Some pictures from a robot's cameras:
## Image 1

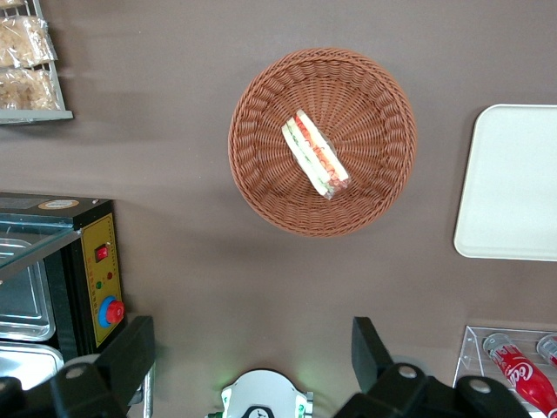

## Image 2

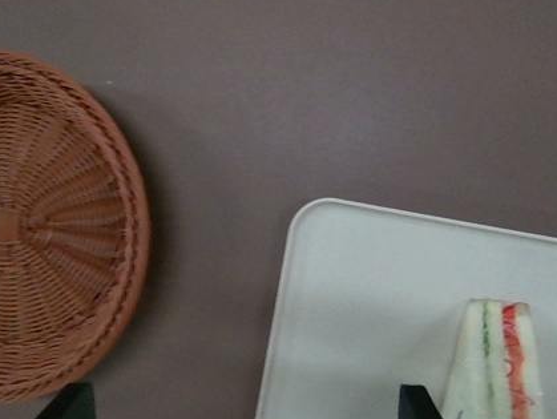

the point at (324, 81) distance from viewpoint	0.441 m
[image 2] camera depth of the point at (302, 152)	0.444 m
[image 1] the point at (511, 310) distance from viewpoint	0.645 m
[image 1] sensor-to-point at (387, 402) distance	0.088 m
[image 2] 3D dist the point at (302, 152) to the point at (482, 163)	0.149 m
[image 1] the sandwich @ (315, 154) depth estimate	0.494 m
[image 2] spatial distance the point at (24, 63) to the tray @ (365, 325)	0.351 m
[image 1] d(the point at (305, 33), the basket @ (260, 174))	0.238 m
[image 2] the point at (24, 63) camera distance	0.416 m
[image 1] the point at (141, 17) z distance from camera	0.547 m
